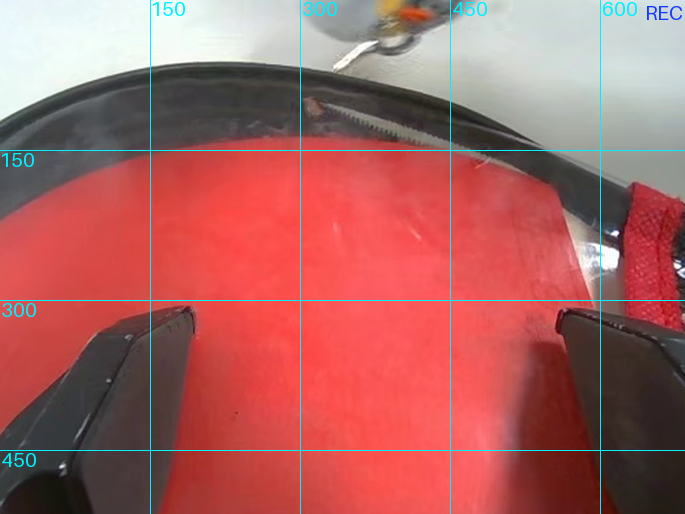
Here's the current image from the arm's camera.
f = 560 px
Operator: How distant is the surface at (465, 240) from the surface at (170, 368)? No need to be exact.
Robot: It's about 0.07 m.
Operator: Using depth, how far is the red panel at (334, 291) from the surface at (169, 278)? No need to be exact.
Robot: About 0.03 m, straight-line.
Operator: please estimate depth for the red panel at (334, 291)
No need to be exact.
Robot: Estimated at 0.11 m.
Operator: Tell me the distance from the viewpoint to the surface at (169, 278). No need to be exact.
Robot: Close to 0.11 m.
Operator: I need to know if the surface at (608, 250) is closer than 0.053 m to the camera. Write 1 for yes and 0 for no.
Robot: 0
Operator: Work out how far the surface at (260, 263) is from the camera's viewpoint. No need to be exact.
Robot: The camera is 0.12 m from the surface at (260, 263).
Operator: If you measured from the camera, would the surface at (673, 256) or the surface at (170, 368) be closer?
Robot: The surface at (170, 368), it seems.
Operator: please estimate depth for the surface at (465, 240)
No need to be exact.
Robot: About 0.12 m.
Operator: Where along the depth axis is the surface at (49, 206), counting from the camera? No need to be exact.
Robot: Its depth is about 0.13 m.
